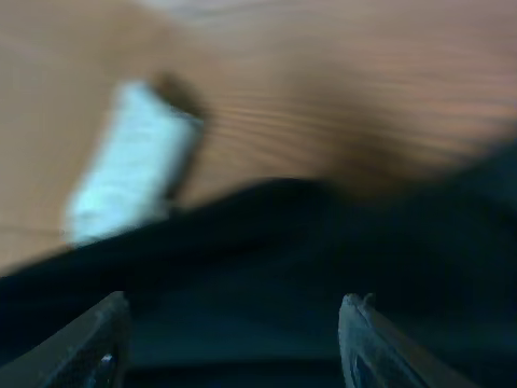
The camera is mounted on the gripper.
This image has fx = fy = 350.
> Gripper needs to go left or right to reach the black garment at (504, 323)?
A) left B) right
B) right
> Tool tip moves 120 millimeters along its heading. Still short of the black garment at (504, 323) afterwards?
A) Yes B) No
B) No
